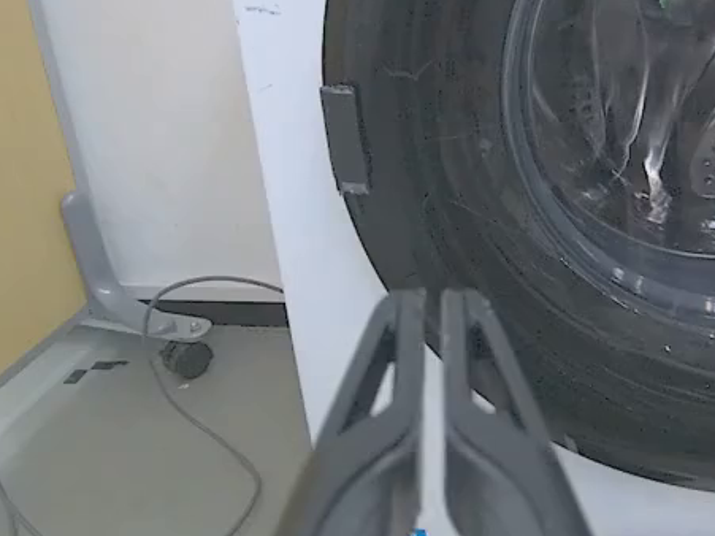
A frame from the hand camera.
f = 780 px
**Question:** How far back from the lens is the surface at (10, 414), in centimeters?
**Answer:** 110.1 centimeters

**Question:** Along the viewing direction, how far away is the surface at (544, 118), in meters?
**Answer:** 0.466 meters

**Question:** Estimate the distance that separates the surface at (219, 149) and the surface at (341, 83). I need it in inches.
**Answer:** 28.4 inches

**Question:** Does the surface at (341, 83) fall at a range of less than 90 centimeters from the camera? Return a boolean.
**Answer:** true

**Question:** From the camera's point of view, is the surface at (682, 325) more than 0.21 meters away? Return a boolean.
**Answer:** true

